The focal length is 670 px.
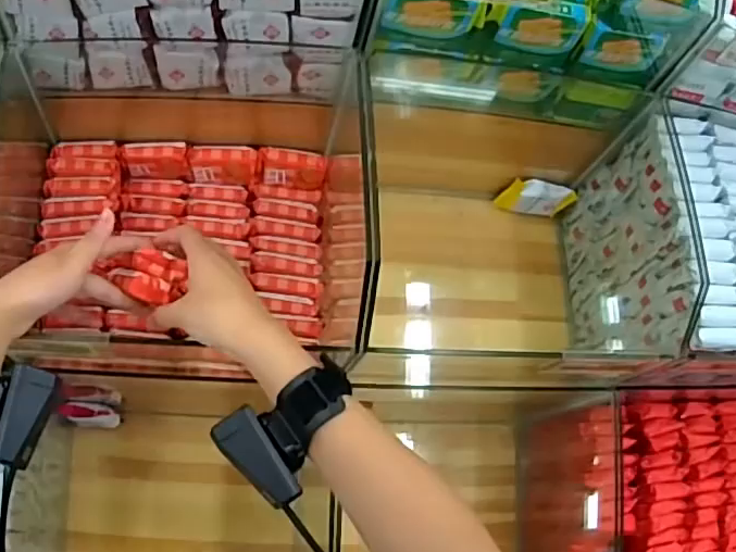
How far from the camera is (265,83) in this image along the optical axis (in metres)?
0.56

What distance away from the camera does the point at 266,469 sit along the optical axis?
0.41 metres

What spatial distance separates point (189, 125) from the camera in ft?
2.16

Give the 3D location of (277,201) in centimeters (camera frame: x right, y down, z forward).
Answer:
(-9.2, -7.6, 67.5)

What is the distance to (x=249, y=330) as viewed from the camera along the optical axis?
44.2cm

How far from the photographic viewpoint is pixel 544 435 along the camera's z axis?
0.81 m

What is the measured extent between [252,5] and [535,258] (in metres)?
0.44

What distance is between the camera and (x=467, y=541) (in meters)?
0.35

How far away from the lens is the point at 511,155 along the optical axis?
831mm

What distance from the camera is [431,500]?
0.37 m

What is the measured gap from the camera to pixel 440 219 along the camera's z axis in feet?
2.55

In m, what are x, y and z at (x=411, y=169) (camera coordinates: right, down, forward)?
(0.057, -0.132, 0.832)

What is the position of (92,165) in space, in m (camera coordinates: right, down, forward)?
(-0.262, -0.110, 0.600)
